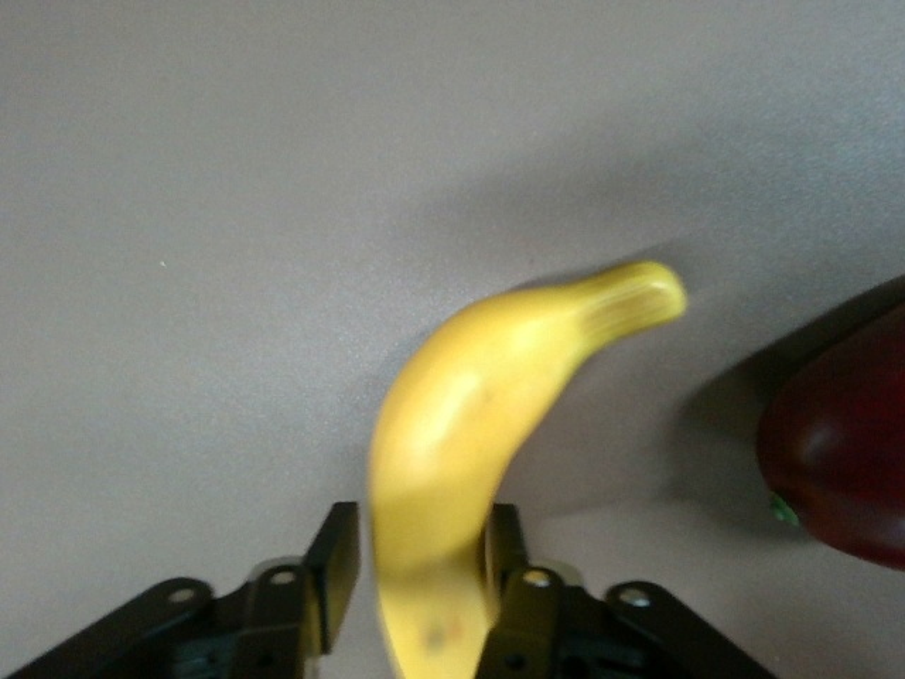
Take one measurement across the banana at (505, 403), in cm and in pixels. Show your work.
Physical size ~ 10.9 cm
Edge pixels: (381, 619), (575, 282)
Apparent size = sqrt((575 - 381)**2 + (619 - 282)**2) = 389 px
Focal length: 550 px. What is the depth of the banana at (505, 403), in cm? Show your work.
Depth = focal length * physical size / apparent size = 550 * 10.9 / 389 = 15.4 cm
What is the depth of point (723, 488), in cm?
17.2
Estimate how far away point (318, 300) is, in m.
0.19
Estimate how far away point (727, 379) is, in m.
0.17
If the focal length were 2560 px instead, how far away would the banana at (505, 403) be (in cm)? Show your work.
Depth = focal length * physical size / apparent size = 2560 * 10.9 / 389 = 71.7 cm
